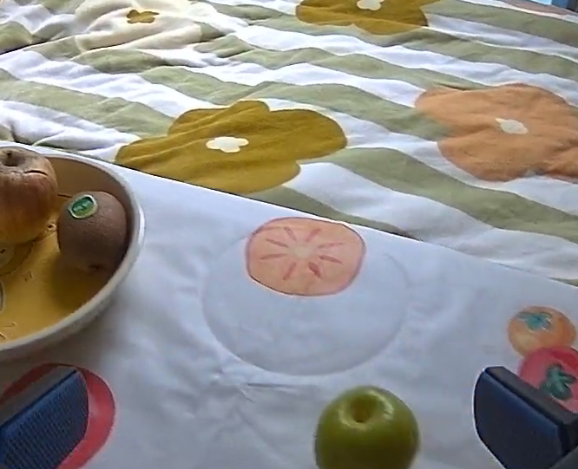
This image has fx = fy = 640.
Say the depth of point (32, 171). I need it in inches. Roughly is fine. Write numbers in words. seventeen inches
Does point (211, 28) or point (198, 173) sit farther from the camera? point (211, 28)
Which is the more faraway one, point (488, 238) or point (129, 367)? point (488, 238)
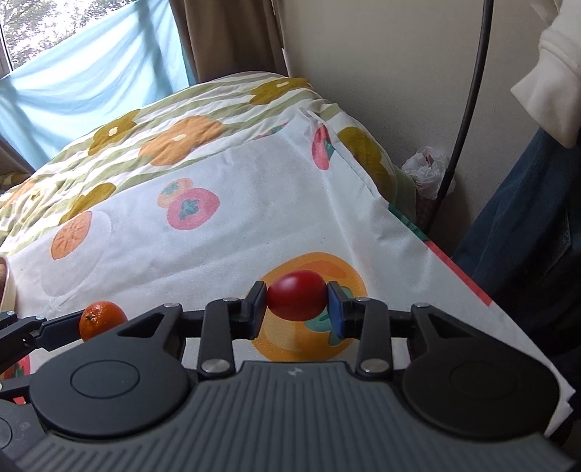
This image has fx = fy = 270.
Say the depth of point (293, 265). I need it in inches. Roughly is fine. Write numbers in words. eight inches
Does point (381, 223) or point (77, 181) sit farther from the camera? point (77, 181)
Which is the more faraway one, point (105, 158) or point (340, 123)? point (105, 158)
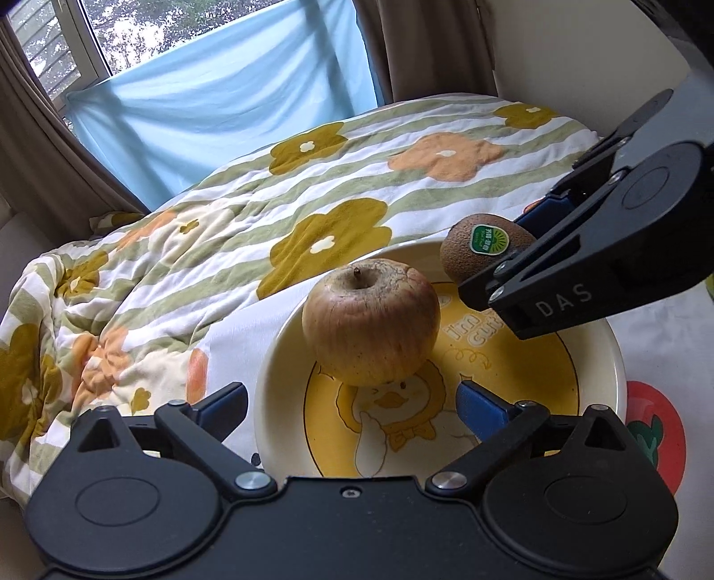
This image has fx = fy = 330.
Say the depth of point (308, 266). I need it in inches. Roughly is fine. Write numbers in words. twenty-three inches
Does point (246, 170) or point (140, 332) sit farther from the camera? point (246, 170)
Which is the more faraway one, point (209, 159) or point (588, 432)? point (209, 159)
